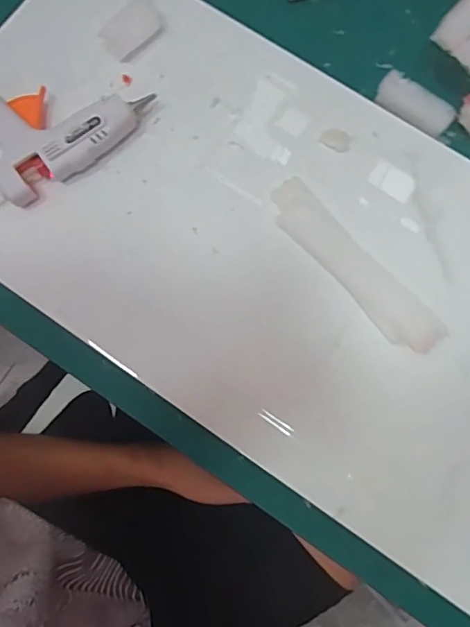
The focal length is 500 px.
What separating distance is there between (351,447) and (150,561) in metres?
0.266

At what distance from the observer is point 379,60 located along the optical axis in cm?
44.5

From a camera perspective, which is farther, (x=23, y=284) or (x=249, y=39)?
(x=249, y=39)

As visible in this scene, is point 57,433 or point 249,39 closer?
point 249,39

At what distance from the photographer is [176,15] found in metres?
0.438

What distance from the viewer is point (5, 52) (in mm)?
432

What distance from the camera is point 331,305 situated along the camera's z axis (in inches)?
15.30

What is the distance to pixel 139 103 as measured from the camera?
1.345 ft

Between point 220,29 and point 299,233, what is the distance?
19.6 centimetres

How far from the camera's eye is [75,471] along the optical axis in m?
0.456

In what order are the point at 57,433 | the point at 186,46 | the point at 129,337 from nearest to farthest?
the point at 129,337, the point at 186,46, the point at 57,433

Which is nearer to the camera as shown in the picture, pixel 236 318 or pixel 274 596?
pixel 236 318

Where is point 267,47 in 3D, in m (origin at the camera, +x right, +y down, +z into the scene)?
(0.028, -0.229, 0.434)

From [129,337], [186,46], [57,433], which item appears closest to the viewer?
[129,337]

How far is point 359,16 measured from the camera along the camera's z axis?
0.453 metres

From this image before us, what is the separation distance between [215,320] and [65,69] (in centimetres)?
24.7

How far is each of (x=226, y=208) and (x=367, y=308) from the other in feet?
0.449

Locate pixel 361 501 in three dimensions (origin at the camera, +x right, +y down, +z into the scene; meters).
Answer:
(0.090, 0.133, 0.357)

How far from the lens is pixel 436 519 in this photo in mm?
353

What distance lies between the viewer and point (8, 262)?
1.305 feet

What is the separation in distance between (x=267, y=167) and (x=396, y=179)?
0.105 m

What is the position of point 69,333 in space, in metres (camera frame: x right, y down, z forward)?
(-0.127, 0.015, 0.388)

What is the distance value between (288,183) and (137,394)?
204 millimetres
